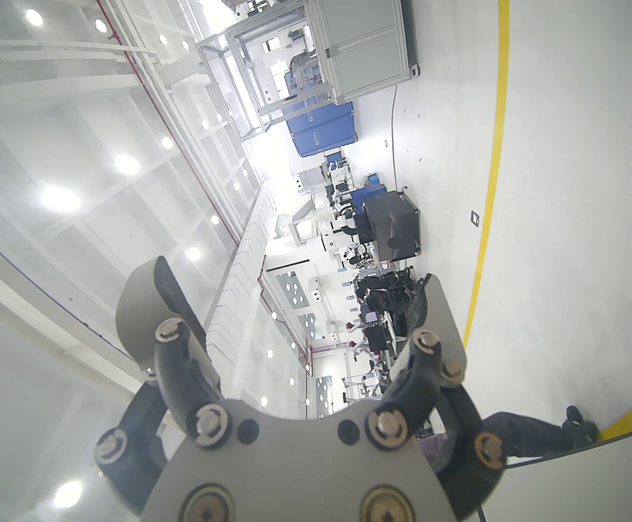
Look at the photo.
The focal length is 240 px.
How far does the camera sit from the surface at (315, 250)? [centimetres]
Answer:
About 669.7 centimetres
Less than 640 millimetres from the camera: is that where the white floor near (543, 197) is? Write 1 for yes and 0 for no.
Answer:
0
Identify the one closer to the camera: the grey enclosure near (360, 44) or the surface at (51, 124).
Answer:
The grey enclosure near (360, 44)
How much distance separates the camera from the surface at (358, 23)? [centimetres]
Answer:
About 169.5 centimetres
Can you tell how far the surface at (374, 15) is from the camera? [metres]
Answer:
About 1.658 metres
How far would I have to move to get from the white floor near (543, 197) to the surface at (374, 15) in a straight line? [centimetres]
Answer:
About 182.3 centimetres
